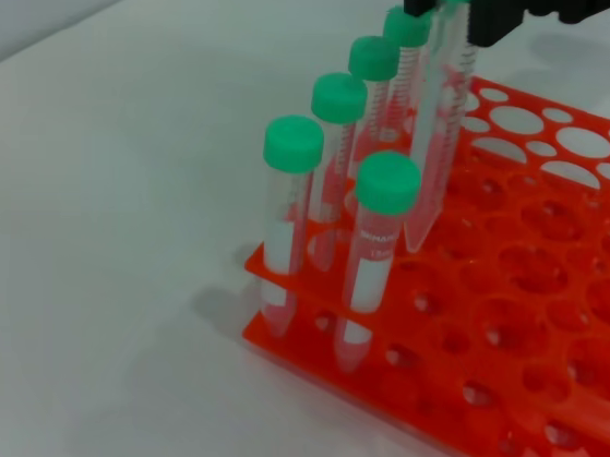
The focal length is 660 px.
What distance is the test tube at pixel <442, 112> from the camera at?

25 cm.

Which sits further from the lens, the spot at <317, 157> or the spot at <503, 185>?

The spot at <503, 185>.

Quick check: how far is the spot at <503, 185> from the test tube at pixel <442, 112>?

8 cm.

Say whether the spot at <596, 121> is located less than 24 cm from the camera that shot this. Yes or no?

No.

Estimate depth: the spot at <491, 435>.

27 cm.

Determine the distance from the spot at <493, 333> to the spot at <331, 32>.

30 cm.

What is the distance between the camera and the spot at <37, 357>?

28 cm.

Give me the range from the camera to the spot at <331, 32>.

52 cm.

